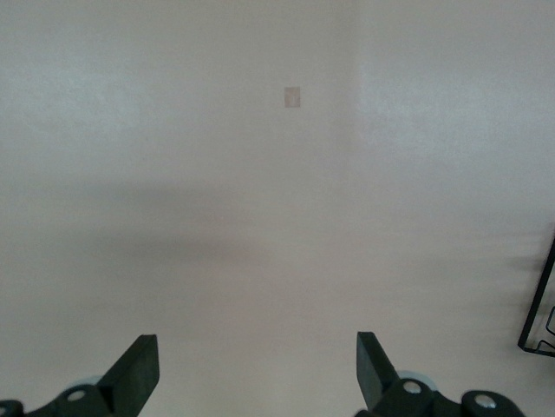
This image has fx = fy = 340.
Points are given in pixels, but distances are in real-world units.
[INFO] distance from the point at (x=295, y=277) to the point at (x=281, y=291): 3.4cm
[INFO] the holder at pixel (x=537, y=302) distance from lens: 55.0cm
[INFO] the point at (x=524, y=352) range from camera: 57.1cm
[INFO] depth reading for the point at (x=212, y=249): 55.6cm
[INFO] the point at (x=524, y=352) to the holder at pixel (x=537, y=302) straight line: 9.3cm
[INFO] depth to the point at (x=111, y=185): 54.1cm
